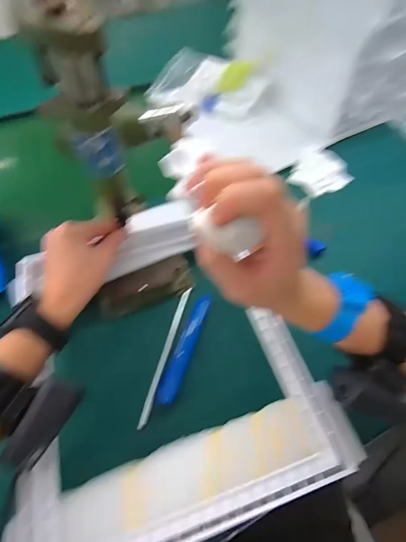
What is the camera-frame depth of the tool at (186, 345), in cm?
36.8
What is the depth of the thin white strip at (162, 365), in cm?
36.9
